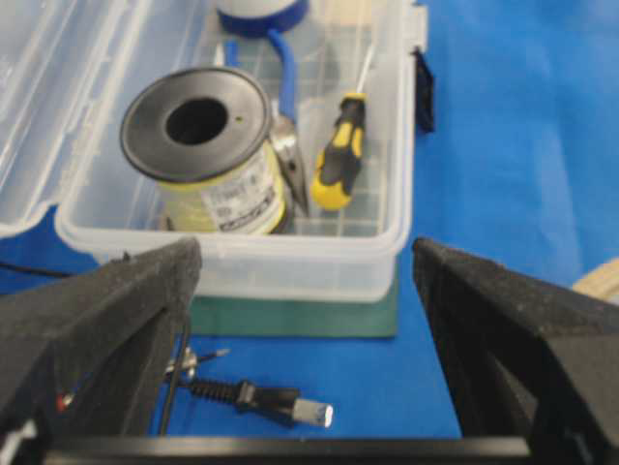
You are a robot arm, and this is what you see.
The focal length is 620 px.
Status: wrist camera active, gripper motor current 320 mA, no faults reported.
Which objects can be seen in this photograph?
Clear plastic bin, spool, screwdriver, blue-handled tool, cable
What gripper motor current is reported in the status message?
The reported gripper motor current is 320 mA.
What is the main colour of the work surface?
The work surface is mainly blue.
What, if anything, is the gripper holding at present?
The gripper does not appear to be holding anything.
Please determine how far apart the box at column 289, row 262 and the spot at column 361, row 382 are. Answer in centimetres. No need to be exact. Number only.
8
